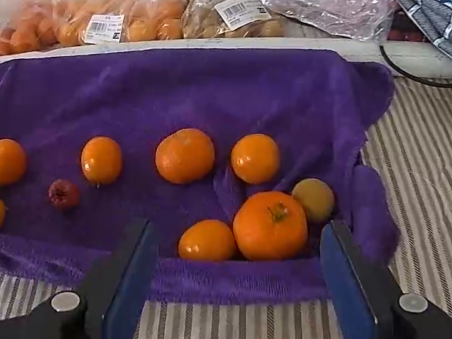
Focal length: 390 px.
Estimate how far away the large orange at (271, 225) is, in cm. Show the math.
Actual size: about 4.2 cm
Edge pixels: (232, 225), (307, 225)
Apparent size = 307 - 232 = 75 px
Distance = focal length * actual size / apparent size = 390 * 4.2 / 75 = 21.8 cm
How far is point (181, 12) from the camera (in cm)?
42.3
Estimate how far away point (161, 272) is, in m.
0.20
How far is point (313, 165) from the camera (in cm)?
27.5
